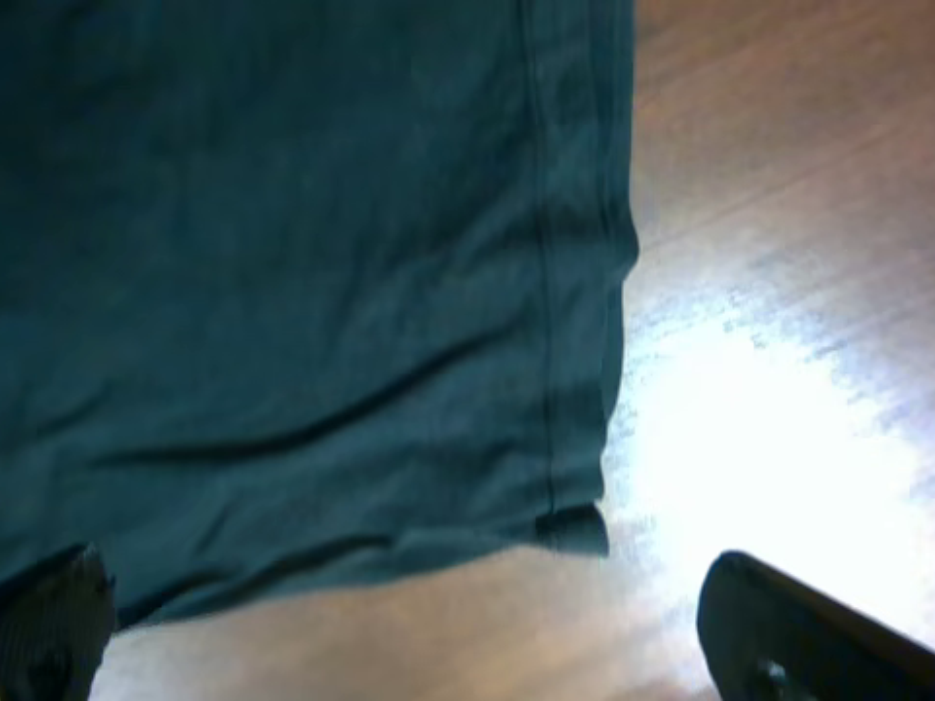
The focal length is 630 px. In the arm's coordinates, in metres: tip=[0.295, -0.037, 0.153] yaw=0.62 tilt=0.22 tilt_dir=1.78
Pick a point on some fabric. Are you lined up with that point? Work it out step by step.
Fabric: at (213, 240)
Spot straight below the gripper: (370, 342)
Gap right in the picture ≈ -0.060 m
Gap up in the picture ≈ 0.042 m
Picture right, in the arm's axes = (cos(yaw), sin(yaw)) = (cos(0.62), sin(0.62)) = (0.814, 0.581)
Picture up, in the arm's axes = (-sin(yaw), cos(yaw)) = (-0.581, 0.814)
Move = gap right × picture right + gap up × picture up = -0.060 × (0.814, 0.581) + 0.042 × (-0.581, 0.814) = (-0.073, -0.001) m
New position = tip + move = (0.295, -0.037) + (-0.073, -0.001) = (0.222, -0.038) m
Length of the move = √((-0.073)² + (-0.001)²) = 0.073 m
Lined up (within 0.02 m)? 0.073 ≥ 0.02, so no
